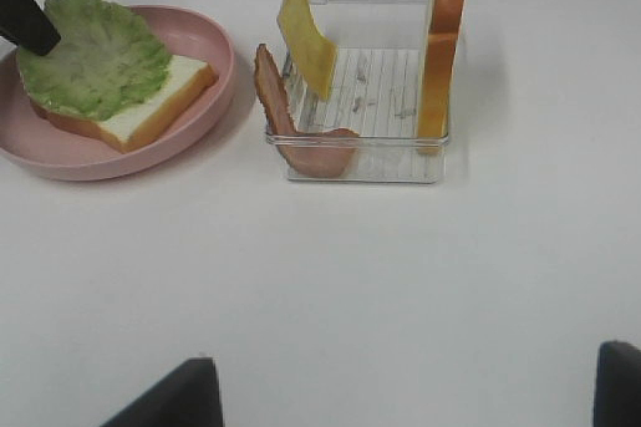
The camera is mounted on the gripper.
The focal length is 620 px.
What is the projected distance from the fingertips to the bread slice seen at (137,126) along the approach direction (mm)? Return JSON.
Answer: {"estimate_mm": 380}
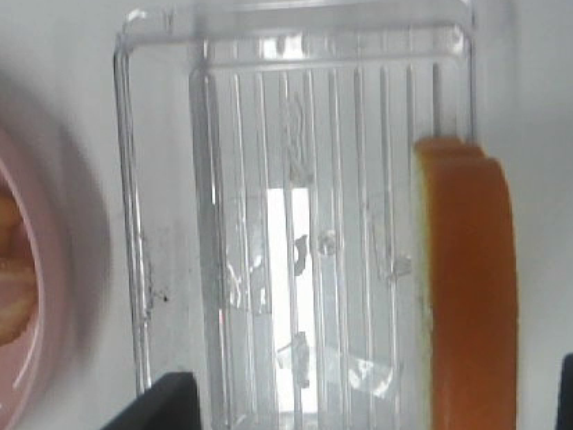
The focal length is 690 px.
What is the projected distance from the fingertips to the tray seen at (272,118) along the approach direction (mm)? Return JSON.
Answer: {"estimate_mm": 201}
